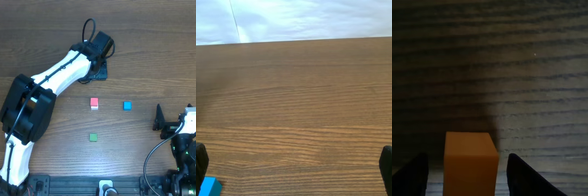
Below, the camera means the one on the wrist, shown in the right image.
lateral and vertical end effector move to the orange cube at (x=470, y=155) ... 3 millimeters right, 17 millimeters up
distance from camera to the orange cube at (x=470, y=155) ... 79 millimeters
